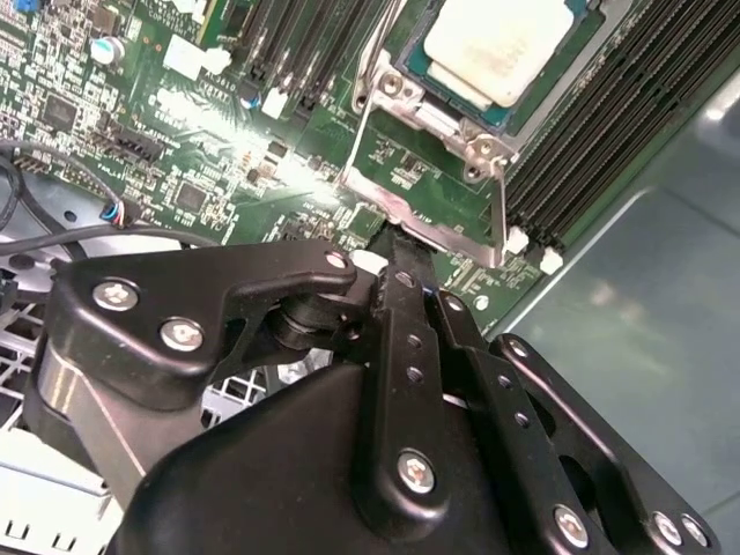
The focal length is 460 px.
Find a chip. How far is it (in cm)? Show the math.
Location: (60, 115)
Edge pixels: (55, 129), (64, 100)
Apparent span = √((64 - 55)² + (129 - 100)²) = 30 px
Actual span ≈ 1.3 cm
Depth = focal length · actual span / apparent span = 460 · 1.3 / 30 = 19.9 cm
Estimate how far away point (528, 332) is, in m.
0.221
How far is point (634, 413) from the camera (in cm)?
18.3
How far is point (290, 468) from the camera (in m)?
0.061
